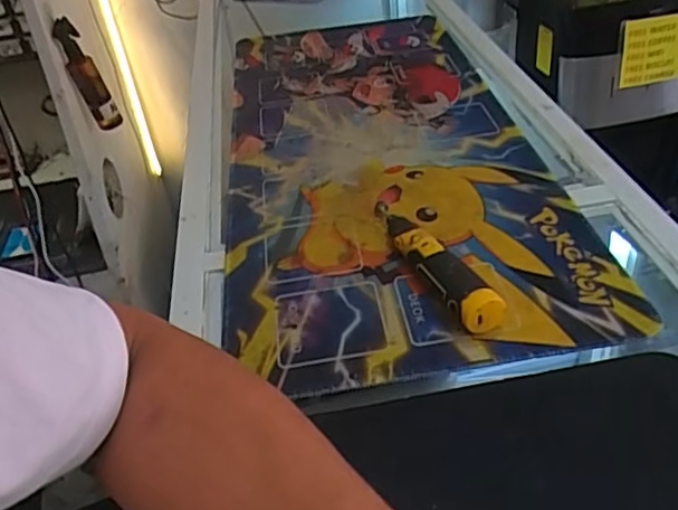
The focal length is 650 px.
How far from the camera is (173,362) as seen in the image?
341mm

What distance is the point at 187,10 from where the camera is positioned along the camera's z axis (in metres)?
1.110

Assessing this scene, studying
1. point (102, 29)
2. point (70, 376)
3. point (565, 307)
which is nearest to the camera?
point (70, 376)

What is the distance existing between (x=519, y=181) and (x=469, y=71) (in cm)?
23.5

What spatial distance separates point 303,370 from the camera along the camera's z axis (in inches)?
17.20

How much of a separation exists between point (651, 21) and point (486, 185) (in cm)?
67.5

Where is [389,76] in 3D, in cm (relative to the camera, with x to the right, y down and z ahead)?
(6.1, -21.4, 77.8)

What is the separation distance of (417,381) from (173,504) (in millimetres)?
170

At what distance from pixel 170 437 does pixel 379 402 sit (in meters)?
0.142

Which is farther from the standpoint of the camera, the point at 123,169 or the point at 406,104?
the point at 123,169

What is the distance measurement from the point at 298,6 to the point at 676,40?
622 mm

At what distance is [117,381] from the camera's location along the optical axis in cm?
32.8

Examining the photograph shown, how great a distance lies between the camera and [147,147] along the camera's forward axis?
4.249 ft

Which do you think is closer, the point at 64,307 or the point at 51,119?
the point at 64,307

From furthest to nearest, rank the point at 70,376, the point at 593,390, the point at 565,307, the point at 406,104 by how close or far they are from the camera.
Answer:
the point at 406,104 → the point at 565,307 → the point at 593,390 → the point at 70,376

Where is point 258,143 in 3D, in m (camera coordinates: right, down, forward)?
(-0.083, -0.115, 0.674)

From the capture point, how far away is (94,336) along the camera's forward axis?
321 millimetres

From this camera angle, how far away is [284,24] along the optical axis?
103.6 cm

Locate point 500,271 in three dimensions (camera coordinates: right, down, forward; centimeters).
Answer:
(12.3, 1.2, 49.6)

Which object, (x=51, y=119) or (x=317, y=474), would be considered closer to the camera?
(x=317, y=474)

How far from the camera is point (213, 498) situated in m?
0.302

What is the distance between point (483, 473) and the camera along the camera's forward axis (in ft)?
1.198

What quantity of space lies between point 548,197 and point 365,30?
0.424 meters
